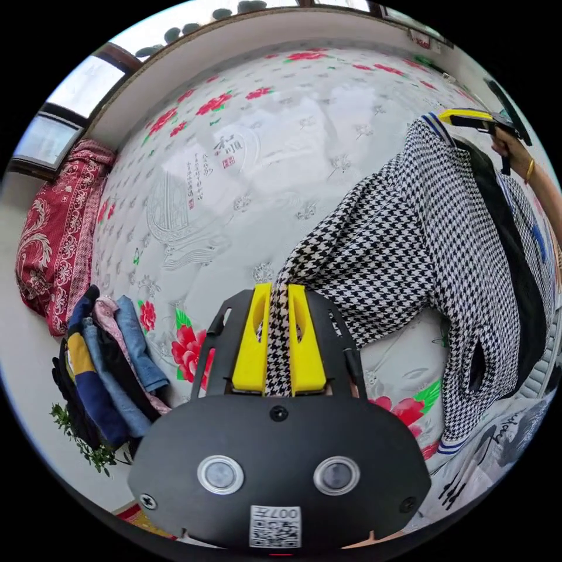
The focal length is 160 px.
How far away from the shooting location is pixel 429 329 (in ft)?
0.547

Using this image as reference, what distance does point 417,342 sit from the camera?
172mm
